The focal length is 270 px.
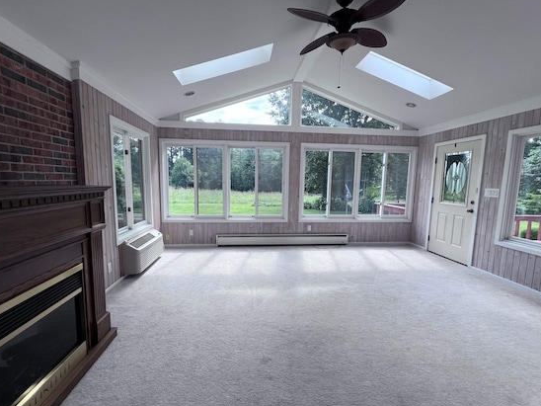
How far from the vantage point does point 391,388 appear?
67.4 inches

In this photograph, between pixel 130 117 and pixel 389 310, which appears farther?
pixel 130 117

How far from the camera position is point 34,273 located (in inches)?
59.4

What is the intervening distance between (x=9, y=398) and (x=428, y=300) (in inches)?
141

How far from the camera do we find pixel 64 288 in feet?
5.82

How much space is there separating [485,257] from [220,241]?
14.3 feet

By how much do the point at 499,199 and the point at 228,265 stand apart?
4.07m

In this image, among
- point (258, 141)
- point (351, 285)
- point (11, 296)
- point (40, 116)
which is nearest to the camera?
point (11, 296)

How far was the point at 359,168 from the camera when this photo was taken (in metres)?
5.52

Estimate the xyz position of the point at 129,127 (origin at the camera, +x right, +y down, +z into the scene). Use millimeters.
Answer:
(-1963, -1040, 3753)

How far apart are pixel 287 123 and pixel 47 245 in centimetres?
448

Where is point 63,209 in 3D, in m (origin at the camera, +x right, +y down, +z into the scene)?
(-1.35, 0.05, 1.74)

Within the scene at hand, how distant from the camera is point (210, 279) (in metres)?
3.54

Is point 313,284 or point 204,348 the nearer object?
point 204,348

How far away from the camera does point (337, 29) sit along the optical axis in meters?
2.45

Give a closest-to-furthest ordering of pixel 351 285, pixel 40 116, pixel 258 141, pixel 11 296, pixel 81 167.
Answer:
1. pixel 11 296
2. pixel 40 116
3. pixel 81 167
4. pixel 351 285
5. pixel 258 141

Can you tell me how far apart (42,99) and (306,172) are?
4114 mm

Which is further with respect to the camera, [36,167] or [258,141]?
[258,141]

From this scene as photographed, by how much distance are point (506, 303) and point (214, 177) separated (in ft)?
15.4

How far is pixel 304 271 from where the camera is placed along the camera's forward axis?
12.7 ft

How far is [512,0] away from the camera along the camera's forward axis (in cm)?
221

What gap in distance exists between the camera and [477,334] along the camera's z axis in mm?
2344

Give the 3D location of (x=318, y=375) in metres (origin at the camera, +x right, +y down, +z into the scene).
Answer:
(0.34, 1.21, 1.81)
